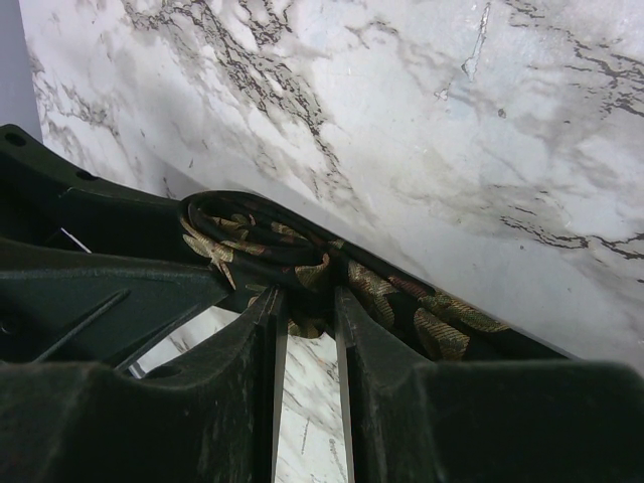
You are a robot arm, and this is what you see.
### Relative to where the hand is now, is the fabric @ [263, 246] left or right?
left

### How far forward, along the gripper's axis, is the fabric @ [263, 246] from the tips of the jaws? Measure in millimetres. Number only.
12

